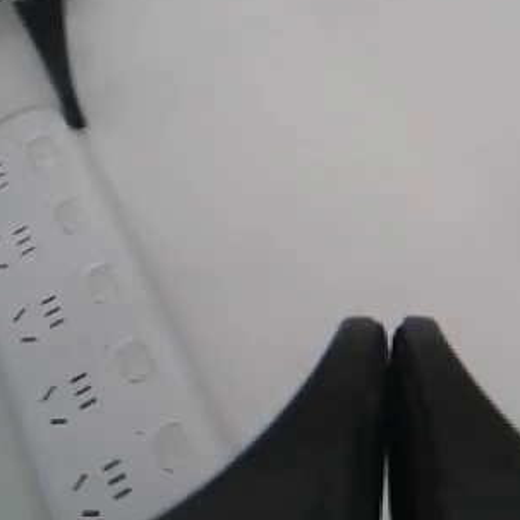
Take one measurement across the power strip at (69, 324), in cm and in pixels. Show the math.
Actual size: about 7.1 cm
Opposite edges: (1, 359), (145, 286)
Size in the image = sqrt((145 - 1)^2 + (359 - 286)^2) = 161 px
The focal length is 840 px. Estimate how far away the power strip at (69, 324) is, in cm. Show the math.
Distance = focal length * actual size / size in the image = 840 * 7.1 / 161 = 37.0 cm
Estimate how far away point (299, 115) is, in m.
0.450
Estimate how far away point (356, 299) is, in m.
0.400
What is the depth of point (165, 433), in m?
0.362
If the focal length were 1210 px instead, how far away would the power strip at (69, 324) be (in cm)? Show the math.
Distance = focal length * actual size / size in the image = 1210 * 7.1 / 161 = 53.4 cm
